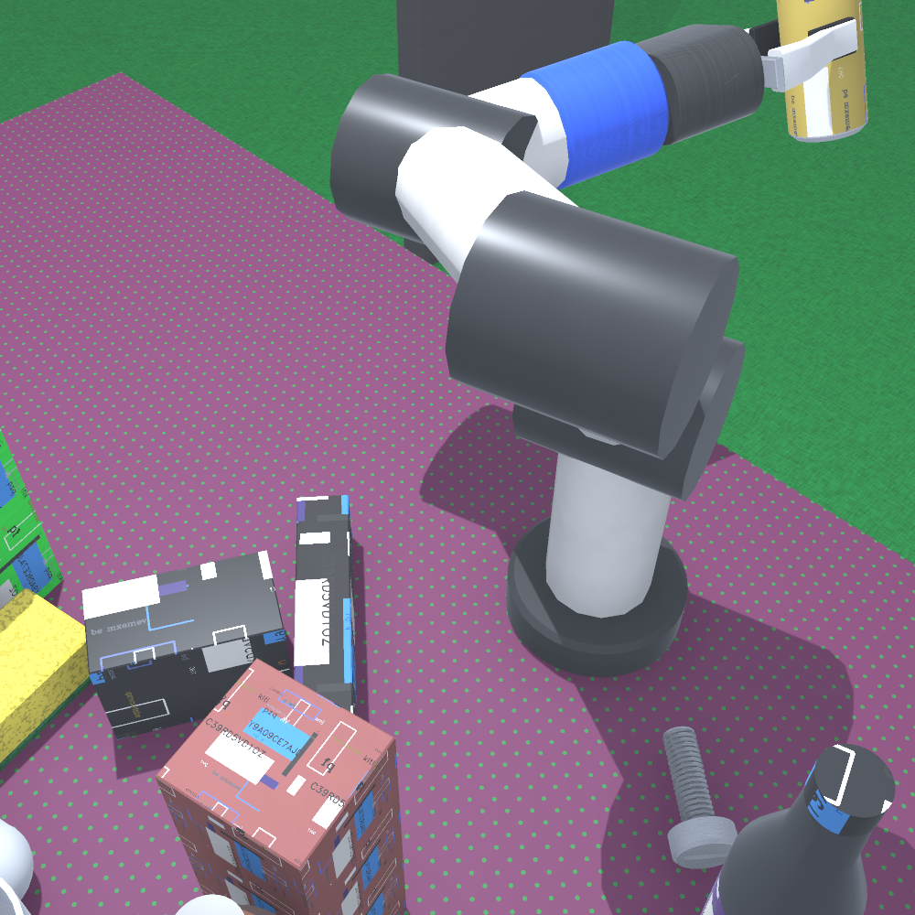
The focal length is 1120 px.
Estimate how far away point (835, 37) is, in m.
0.719
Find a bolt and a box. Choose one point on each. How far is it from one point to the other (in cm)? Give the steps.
Bolt: at (695, 806), depth: about 63.4 cm
Box: at (180, 640), depth: about 64.5 cm
Offset across the image: about 30.8 cm
Depth offset = 64.5 - 63.4 = 1.1 cm
Straight-line distance = sqrt(offset across the image^2 + depth offset^2) = sqrt(30.8^2 + 1.1^2) = 30.8 cm
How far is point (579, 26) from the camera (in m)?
2.366
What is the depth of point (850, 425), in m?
2.126
